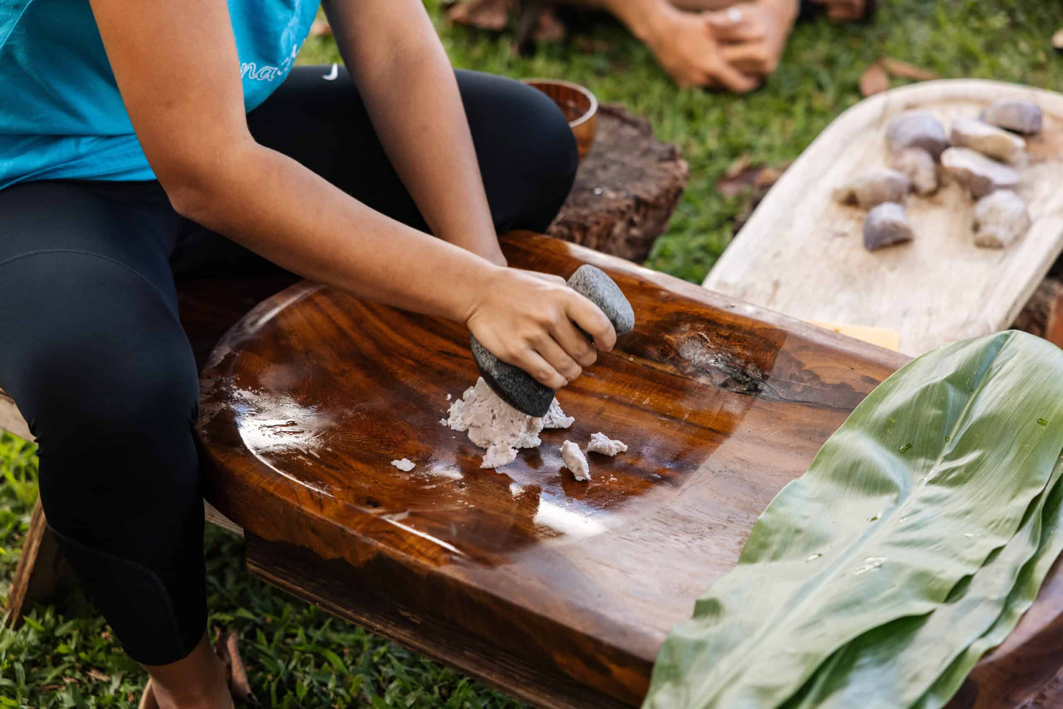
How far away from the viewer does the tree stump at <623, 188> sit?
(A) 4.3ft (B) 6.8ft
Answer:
B
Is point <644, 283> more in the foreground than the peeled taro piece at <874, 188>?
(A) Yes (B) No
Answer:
A
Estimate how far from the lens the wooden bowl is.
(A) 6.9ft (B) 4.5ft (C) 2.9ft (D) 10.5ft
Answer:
A
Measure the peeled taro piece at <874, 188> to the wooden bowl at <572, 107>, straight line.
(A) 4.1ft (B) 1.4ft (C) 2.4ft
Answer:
B
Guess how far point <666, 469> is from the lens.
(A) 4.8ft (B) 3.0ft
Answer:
A
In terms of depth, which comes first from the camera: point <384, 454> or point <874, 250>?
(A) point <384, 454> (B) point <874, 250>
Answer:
A
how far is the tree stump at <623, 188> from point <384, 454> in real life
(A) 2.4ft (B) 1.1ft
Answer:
A
